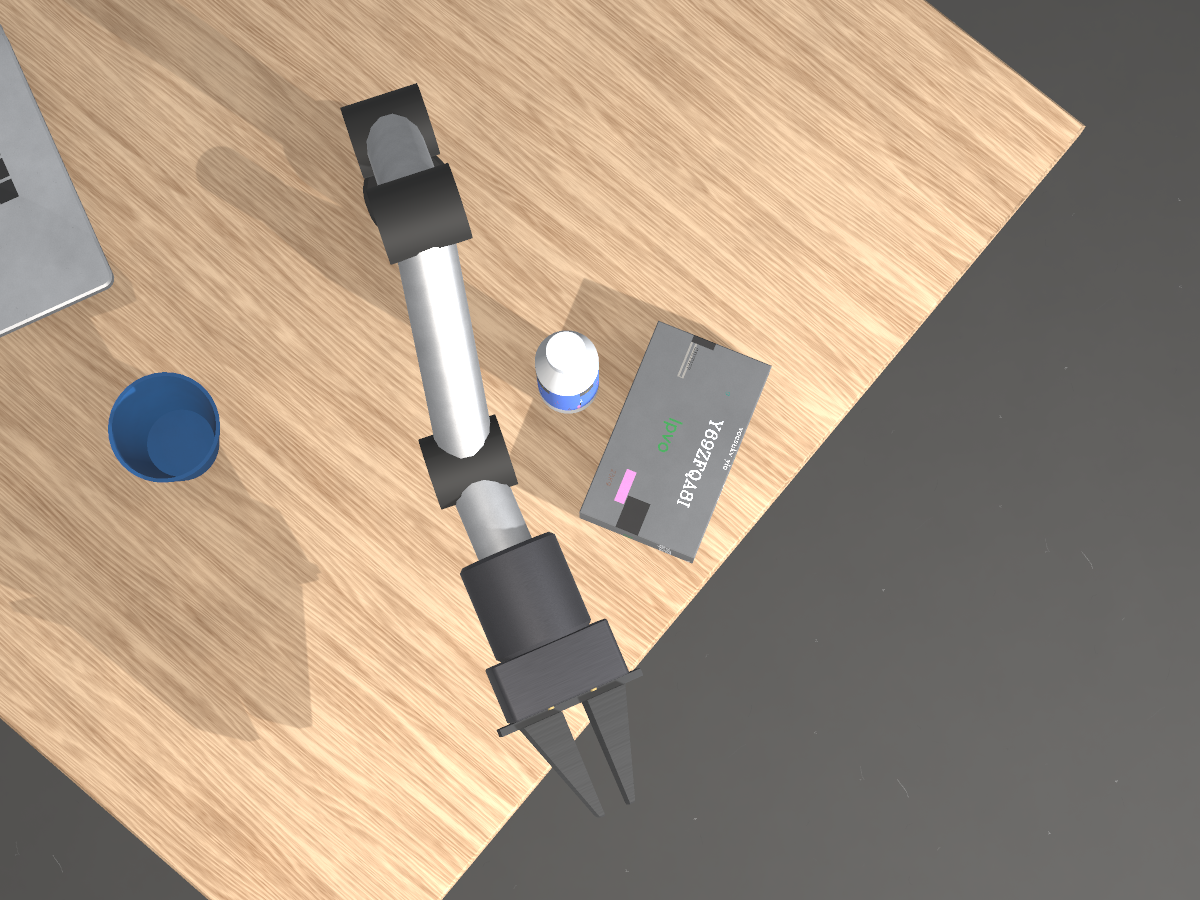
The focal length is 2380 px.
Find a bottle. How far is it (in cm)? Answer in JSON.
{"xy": [567, 371], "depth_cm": 177.7}
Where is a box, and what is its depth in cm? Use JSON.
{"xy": [675, 442], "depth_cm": 185.9}
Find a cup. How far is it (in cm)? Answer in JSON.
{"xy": [165, 428], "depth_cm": 189.5}
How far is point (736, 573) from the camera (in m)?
2.560
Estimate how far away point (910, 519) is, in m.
2.569
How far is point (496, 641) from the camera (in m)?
1.705
